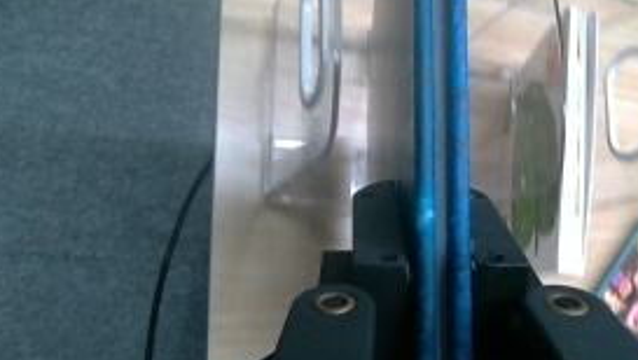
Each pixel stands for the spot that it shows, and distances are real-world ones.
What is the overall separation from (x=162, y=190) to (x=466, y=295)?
0.956 m

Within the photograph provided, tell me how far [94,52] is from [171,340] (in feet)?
1.798

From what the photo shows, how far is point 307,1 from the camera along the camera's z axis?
1.031ft

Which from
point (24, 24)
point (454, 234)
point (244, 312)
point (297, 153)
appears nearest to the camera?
point (454, 234)

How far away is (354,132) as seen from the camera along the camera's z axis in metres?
0.402

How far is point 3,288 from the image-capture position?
877 millimetres

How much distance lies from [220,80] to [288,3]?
76 millimetres

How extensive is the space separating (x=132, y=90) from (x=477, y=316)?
1013mm

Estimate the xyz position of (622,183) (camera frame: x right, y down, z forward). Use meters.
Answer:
(0.216, 0.002, 0.341)

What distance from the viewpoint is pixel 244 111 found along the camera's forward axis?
1.246 feet

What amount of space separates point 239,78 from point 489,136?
0.217 metres

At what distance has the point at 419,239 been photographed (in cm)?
8.0

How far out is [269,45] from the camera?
0.396m

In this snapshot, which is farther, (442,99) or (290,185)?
(290,185)

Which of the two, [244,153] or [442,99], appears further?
[244,153]

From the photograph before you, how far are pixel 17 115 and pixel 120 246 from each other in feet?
0.929

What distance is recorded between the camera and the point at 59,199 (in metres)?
0.928

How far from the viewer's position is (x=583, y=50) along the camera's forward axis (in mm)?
321

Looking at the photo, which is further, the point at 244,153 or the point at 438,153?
the point at 244,153

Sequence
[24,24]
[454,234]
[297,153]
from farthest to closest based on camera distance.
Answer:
[24,24], [297,153], [454,234]

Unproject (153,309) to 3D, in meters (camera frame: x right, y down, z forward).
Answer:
(-0.298, 0.236, 0.933)

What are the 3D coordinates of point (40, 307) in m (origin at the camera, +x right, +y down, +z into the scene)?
(-0.467, 0.217, 0.886)

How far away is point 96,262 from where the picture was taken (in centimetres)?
92.4
